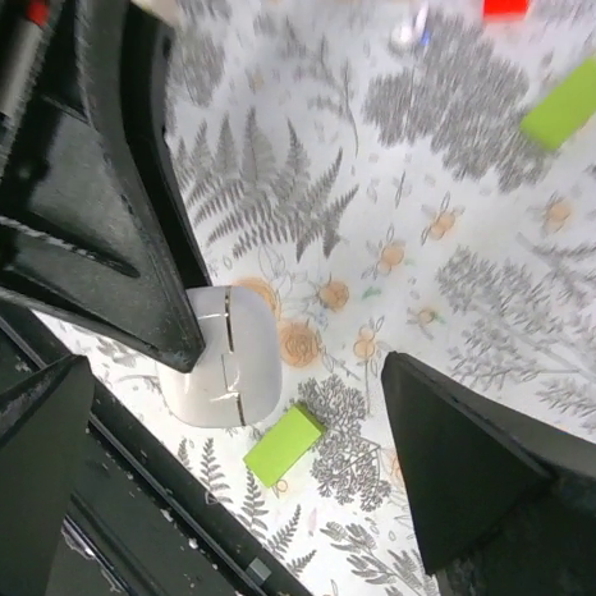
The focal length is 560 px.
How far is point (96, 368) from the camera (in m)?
0.41
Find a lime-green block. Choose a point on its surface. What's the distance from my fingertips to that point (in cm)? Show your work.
Where the fingertips would meet: pixel (236, 366), depth ≈ 14.9 cm
Lime-green block: pixel (594, 83), depth ≈ 30.1 cm
Ahead = object depth - fingertip depth = 30.1 - 14.9 = 15.2 cm
Right of the fingertips ≈ 19.6 cm
Down from the fingertips ≈ -13.6 cm
Distance = sqrt(ahead^2 + right^2 + down^2) = sqrt(15.2^2 + 19.6^2 + (-13.6)^2) = 28.3 cm
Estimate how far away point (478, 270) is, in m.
0.32
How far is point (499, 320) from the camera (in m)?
0.32
